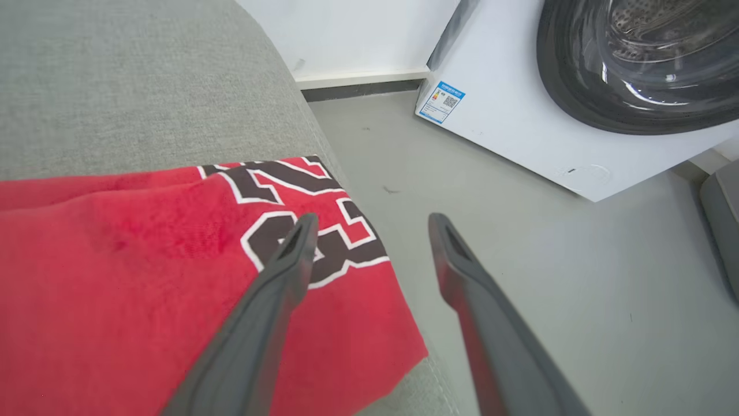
Point (150, 285) is how far from the camera? No need to be exact. Reply in plain English.
Answer:
The depth is 10 cm.
Point (239, 38) is how far from the camera? No need to be exact. Reply in plain English.
Answer:
The depth is 23 cm.
Point (485, 328) is how far from the camera? No need to be exact. Reply in plain English.
Answer:
The depth is 6 cm.
Point (477, 287) is how far from the camera? No need to be exact. Reply in plain English.
Answer:
The depth is 7 cm.
Point (68, 277) is how far from the camera? No need to be exact. Reply in plain English.
Answer:
The depth is 9 cm.
Point (343, 337) is how far from the camera? No need to be exact. Reply in plain English.
Answer:
The depth is 12 cm.
